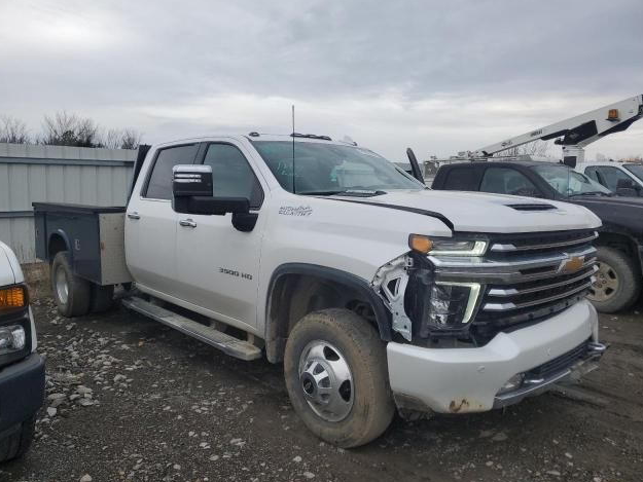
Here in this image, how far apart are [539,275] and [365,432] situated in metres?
1.30

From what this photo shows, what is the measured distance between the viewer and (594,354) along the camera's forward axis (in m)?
3.55

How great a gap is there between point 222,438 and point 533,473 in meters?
1.86

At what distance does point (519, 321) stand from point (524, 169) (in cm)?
476

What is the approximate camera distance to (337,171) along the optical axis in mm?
4383

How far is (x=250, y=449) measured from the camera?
11.3 ft

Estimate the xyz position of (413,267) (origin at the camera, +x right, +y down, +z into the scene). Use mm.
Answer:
(469, 137, 2902)

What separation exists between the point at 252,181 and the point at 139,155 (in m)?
2.29

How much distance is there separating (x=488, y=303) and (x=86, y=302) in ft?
16.2

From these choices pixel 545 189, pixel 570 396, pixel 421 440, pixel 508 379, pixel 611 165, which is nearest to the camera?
pixel 508 379

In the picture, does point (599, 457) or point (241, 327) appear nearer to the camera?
point (599, 457)

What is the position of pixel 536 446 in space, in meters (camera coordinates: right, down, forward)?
(1.31, 1.26, 3.47)

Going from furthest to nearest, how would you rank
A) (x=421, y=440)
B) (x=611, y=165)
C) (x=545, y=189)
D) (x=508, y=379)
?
(x=611, y=165) > (x=545, y=189) > (x=421, y=440) > (x=508, y=379)

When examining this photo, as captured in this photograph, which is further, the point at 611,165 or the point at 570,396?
the point at 611,165

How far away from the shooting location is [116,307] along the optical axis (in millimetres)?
6959

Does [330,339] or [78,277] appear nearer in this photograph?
[330,339]

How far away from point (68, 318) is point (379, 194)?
14.4 ft

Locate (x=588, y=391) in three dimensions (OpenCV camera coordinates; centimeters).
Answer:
(205, 115, 435)

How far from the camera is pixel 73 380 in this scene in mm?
4574

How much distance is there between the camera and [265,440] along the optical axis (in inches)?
140

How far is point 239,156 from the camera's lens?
14.3ft

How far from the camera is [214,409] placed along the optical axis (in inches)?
159

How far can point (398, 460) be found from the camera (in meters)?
3.31
